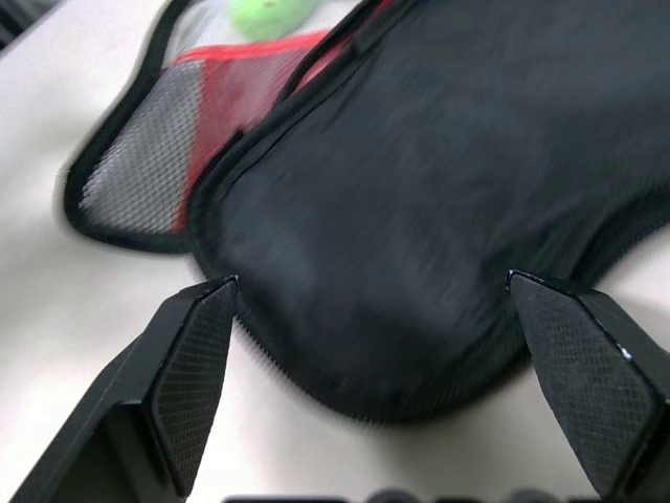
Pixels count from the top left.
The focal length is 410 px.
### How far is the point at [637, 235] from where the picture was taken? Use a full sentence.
The z-distance from the camera to the point at [637, 235] is 106 mm.

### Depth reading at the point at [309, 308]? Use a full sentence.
The photo places the point at [309, 308] at a depth of 125 mm.

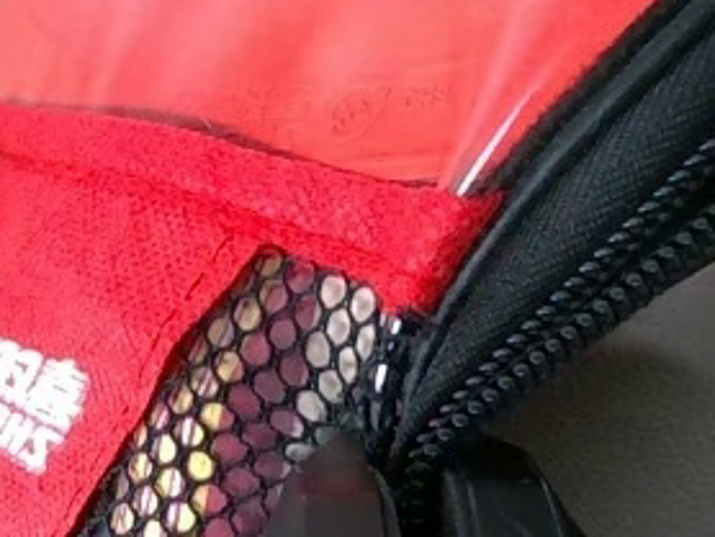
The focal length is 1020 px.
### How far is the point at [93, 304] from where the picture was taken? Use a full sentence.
The z-distance from the camera to the point at [93, 304] is 124 mm.

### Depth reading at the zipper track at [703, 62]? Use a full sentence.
The photo places the zipper track at [703, 62] at a depth of 73 mm.

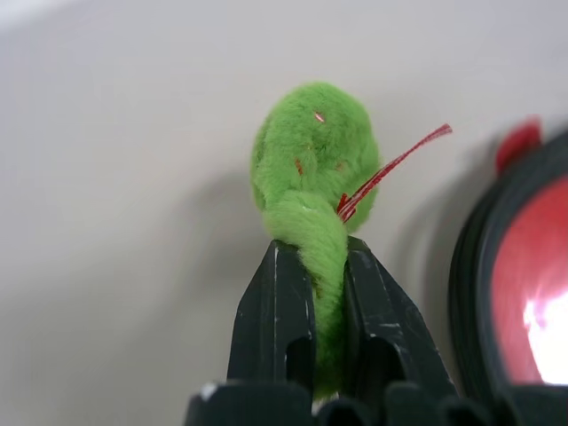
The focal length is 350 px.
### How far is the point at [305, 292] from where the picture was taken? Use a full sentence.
The z-distance from the camera to the point at [305, 292] is 66 mm.

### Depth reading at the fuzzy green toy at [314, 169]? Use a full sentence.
The photo places the fuzzy green toy at [314, 169] at a depth of 96 mm.

